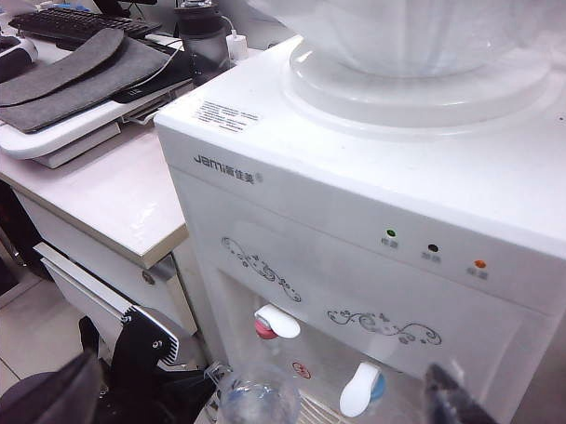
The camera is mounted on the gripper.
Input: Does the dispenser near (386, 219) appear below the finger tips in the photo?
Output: No.
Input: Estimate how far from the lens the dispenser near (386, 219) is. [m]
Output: 0.237 m.
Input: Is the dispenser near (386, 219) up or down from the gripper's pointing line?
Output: Down.
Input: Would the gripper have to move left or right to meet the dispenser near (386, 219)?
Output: Right.
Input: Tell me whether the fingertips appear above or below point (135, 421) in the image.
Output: Above.
